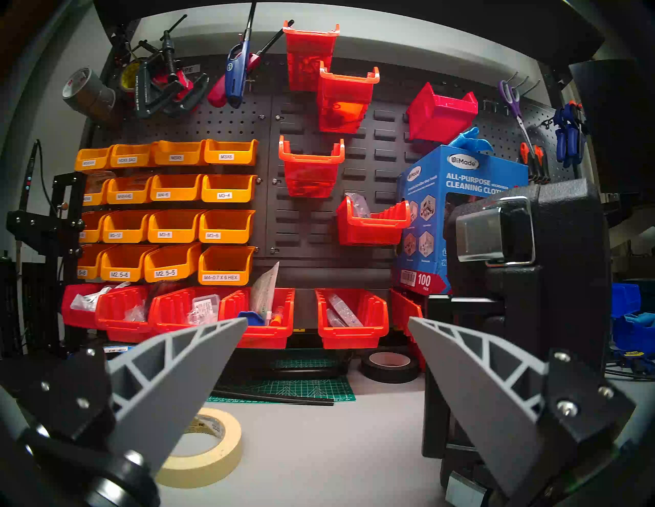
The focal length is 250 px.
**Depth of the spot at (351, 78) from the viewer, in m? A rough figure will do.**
0.40 m

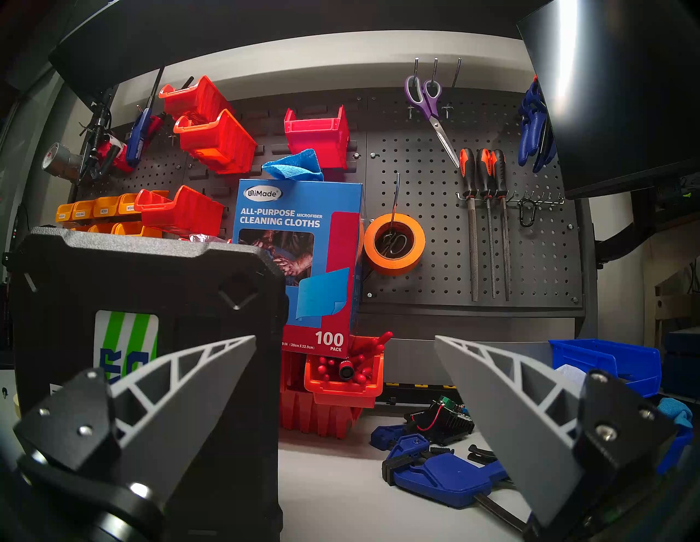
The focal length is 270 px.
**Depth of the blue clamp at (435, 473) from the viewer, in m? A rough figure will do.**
0.28 m

